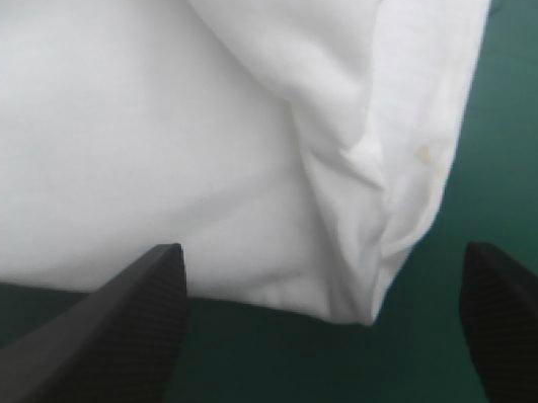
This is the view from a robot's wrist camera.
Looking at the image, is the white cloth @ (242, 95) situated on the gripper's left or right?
left
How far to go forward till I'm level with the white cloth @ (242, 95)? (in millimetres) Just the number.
23
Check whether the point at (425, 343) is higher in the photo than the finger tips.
no
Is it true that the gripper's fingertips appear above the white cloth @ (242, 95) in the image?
no
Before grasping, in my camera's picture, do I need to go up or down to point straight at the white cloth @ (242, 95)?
up
